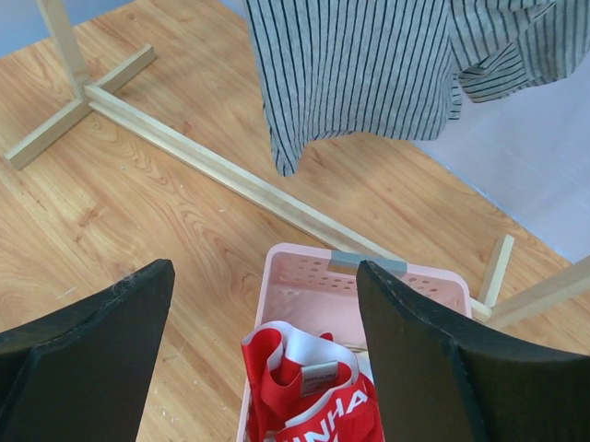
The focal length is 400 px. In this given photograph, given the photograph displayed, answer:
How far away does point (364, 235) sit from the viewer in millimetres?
522

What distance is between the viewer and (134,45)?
628 mm

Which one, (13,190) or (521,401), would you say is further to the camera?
(13,190)

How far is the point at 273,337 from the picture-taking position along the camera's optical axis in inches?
13.62

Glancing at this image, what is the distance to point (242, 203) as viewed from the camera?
51.7 centimetres

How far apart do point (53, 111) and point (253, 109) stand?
0.927 ft

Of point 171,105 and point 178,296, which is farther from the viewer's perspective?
point 171,105

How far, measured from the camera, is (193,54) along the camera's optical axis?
2.091 feet

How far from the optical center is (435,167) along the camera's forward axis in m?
0.597

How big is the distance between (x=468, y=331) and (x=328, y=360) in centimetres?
27.7

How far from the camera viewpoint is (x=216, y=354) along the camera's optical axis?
1.380ft

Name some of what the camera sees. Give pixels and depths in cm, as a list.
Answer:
- pink basket (304, 291): 46.8 cm
- red shorts (312, 405): 30.1 cm

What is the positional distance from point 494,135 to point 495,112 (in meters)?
0.033

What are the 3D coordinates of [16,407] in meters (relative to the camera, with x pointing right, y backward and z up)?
(-0.044, -0.060, -0.029)

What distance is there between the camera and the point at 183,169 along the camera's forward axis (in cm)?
52.8

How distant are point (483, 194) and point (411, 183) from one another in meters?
0.108

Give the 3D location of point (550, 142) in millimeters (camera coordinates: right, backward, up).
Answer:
(300, -471, 93)

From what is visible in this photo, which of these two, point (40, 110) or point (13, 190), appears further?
point (40, 110)
